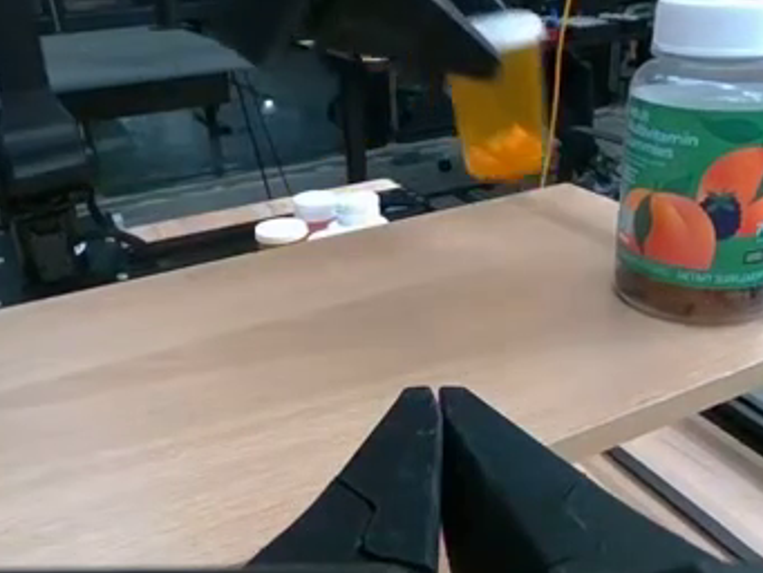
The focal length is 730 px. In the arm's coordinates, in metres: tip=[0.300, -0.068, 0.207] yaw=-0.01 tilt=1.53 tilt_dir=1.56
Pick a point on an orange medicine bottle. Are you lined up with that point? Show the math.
Orange medicine bottle: at (500, 113)
Spot straight below the gripper: below the image
Error right in the image ≈ 0.045 m
Error up in the image ≈ 0.246 m
Image right, in the arm's axes = (cos(yaw), sin(yaw)) = (cos(-0.01), sin(-0.01)) = (1.000, -0.010)
Image up, in the arm's axes = (-sin(yaw), cos(yaw)) = (0.010, 1.000)
Move = error right × image right + error up × image up = 0.045 × (1.000, -0.010) + 0.246 × (0.010, 1.000) = (0.047, 0.246) m
Target = tip + move = (0.300, -0.068) + (0.047, 0.246) = (0.347, 0.178) m
Length of the move = √(0.047² + 0.246²) = 0.250 m
Lined up (within 0.02 m)? 0.250 ≥ 0.02, so no
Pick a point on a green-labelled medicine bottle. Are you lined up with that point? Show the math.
Green-labelled medicine bottle: at (714, 155)
Spot straight below the gripper: below the image
Error right in the image ≈ 0.106 m
Error up in the image ≈ 0.160 m
Image right, in the arm's axes = (cos(yaw), sin(yaw)) = (cos(-0.01), sin(-0.01)) = (1.000, -0.010)
Image up, in the arm's axes = (-sin(yaw), cos(yaw)) = (0.010, 1.000)
Move = error right × image right + error up × image up = 0.106 × (1.000, -0.010) + 0.160 × (0.010, 1.000) = (0.108, 0.159) m
Target = tip + move = (0.300, -0.068) + (0.108, 0.159) = (0.408, 0.091) m
Length of the move = √(0.108² + 0.159²) = 0.192 m
Lined up (within 0.02 m)? 0.192 ≥ 0.02, so no
